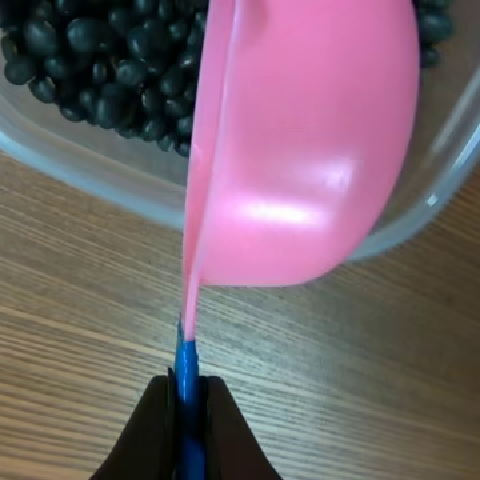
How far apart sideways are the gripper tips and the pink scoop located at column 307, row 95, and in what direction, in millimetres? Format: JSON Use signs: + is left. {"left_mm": -22}
